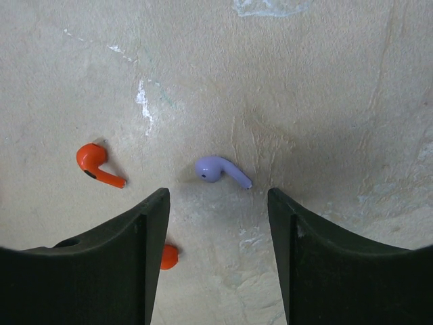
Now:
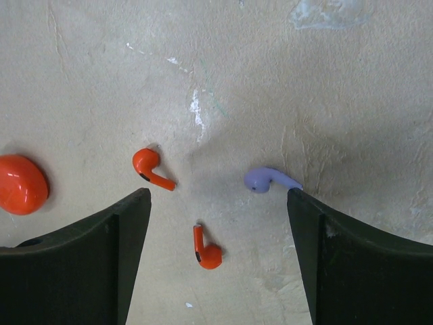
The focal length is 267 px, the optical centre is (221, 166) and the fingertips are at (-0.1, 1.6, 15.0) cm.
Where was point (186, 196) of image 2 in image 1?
[137, 193]
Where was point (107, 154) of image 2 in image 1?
[50, 151]
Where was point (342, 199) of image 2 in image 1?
[294, 190]
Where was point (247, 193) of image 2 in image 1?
[200, 187]
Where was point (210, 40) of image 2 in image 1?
[154, 27]
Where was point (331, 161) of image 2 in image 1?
[281, 151]
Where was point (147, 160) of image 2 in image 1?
[93, 156]
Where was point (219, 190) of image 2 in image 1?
[171, 186]
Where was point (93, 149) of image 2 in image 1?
[34, 146]
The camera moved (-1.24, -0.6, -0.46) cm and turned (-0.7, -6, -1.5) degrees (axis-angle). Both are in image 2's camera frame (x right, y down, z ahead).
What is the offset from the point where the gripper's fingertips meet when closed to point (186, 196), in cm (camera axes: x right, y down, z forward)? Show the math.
Same point in image 1: (137, 193)
Lens distortion: small
Corrected for the turn = (137, 193) rotated by (0.7, 6, 1.5) degrees = (166, 187)
Parallax in x = 166 − 186 = -20 px
Pixels from centre = 166 − 221 = -55 px
Depth = (focal length × move right − pixels from centre × move ahead) ÷ parallax = (267 × (-1.24) − (-55) × (-0.46)) ÷ (-20) = (-331.08 − 25.3) ÷ (-20) = -356.38 ÷ (-20) = 17.8 cm
Right of the camera = (x − centre x) × depth ÷ focal length = (186 − 221) × 17.8 ÷ 267 = -2.3 cm
Down from the camera = (y − centre y) × depth ÷ focal length = (196 − 166) × 17.8 ÷ 267 = 2.0 cm
From the fingertips = (right, down, depth) − fingertips = (-2.3, 2.0, 17.8) − (-0.1, 1.6, 15.0) = (-2.2, 0.4, 2.8) cm
Between the fingers? no
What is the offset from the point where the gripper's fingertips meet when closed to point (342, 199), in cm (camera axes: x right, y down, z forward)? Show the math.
Same point in image 1: (294, 190)
Lens distortion: small
Corrected for the turn = (294, 190) rotated by (0.7, 6, 1.5) degrees = (324, 190)
Parallax in x = 324 − 342 = -18 px
Pixels from centre = 324 − 221 = 103 px
Depth = (focal length × move right − pixels from centre × move ahead) ÷ parallax = (267 × (-1.24) − 103 × (-0.46)) ÷ (-18) = (-331.08 − (-47.38)) ÷ (-18) = -283.7 ÷ (-18) = 15.8 cm
Right of the camera = (x − centre x) × depth ÷ focal length = (342 − 221) × 15.8 ÷ 267 = 7.2 cm
Down from the camera = (y − centre y) × depth ÷ focal length = (199 − 166) × 15.8 ÷ 267 = 2.0 cm
From the fingertips = (right, down, depth) − fingertips = (7.2, 2.0, 15.8) − (-0.1, 1.6, 15.0) = (7.3, 0.4, 0.8) cm
Between the fingers? no
